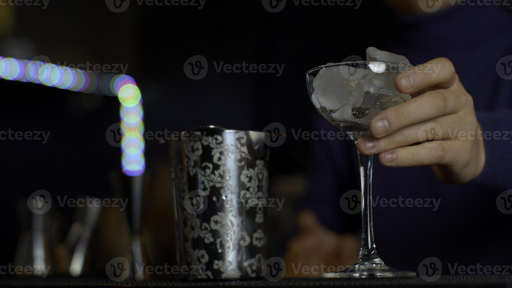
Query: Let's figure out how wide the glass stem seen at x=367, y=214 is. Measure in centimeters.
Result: 0.8 centimetres
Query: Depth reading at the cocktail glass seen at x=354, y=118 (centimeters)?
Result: 56.7 centimetres
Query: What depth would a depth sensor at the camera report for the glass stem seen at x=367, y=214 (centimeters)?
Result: 56.2 centimetres
